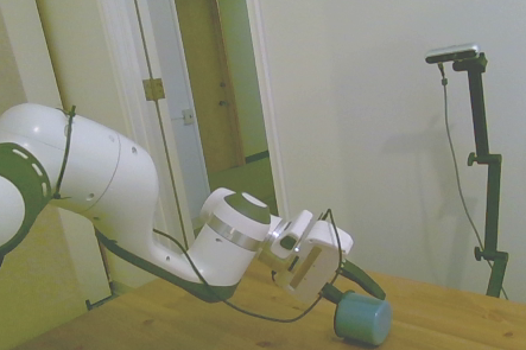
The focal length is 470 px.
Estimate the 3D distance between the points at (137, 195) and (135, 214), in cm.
2.8
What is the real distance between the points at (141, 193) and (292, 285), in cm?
39.1
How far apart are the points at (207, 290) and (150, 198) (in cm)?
19.7
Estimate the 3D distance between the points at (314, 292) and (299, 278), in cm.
3.8
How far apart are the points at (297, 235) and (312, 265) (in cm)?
7.9
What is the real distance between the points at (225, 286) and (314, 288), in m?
0.190
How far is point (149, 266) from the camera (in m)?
0.647
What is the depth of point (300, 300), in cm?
88.8
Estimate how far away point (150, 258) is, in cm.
64.1
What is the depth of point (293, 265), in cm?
81.4
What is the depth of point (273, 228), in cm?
80.7
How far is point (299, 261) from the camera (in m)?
0.822
